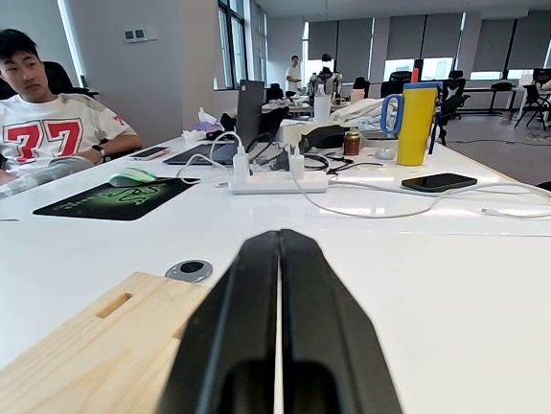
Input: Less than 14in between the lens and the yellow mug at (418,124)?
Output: No
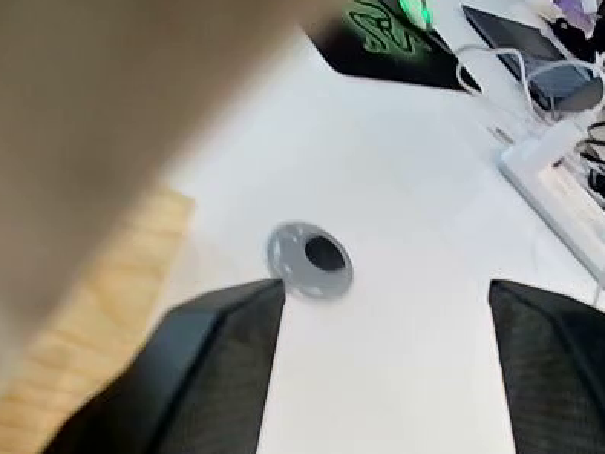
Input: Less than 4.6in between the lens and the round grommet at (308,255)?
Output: No
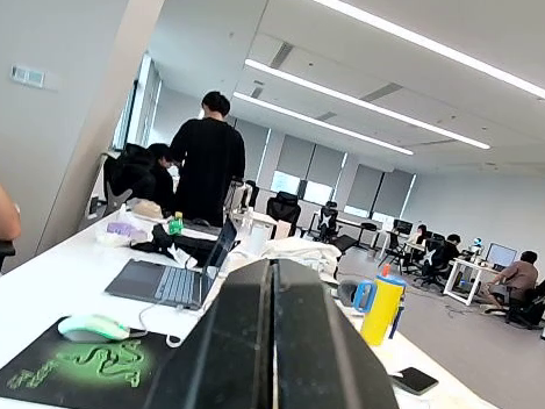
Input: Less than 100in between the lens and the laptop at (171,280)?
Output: Yes
